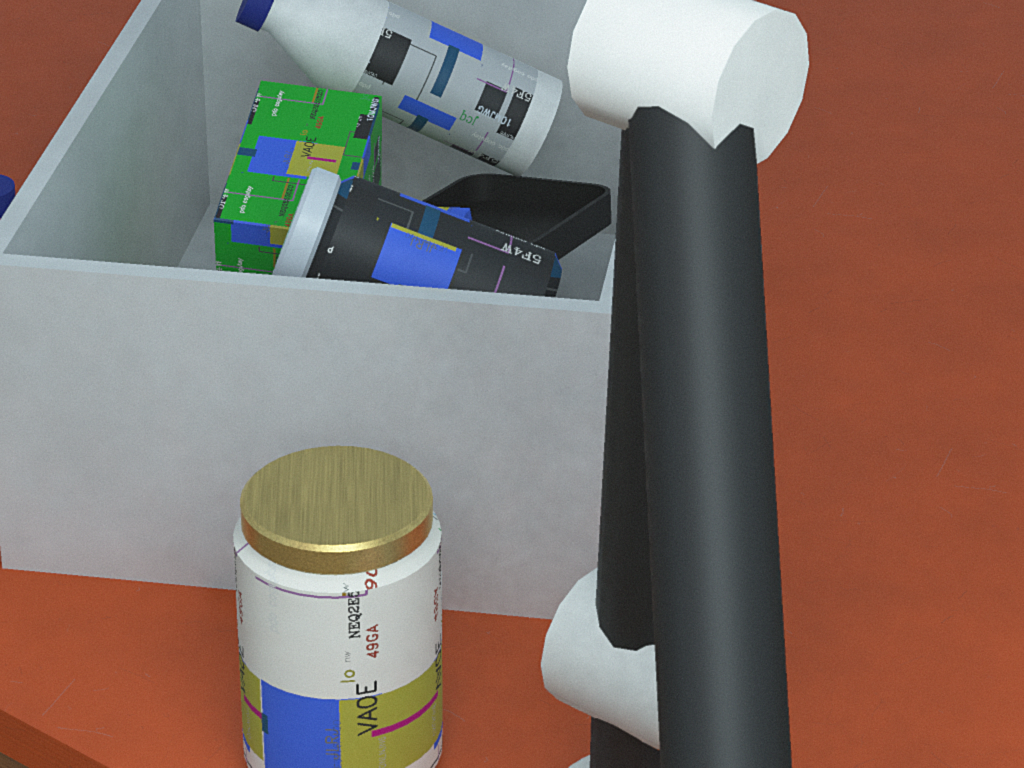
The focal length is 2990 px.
- More than 2 metres between the camera and the jar near x=339, y=612? Answer yes or no.
= No
- More than 3.9 metres between the camera and the bottle near x=417, y=74? Answer yes or no.
= No
- More than 3 metres between the camera and pixel x=210, y=174? Answer yes or no.
= No
- More than 1 metre between the camera and pixel x=1016, y=302? Answer yes or no.
= Yes
- More than 2.9 metres between the camera and pixel x=576, y=327? Answer yes or no.
= No
- More than 0.9 metres between the camera and pixel x=413, y=256? Answer yes or no.
= Yes
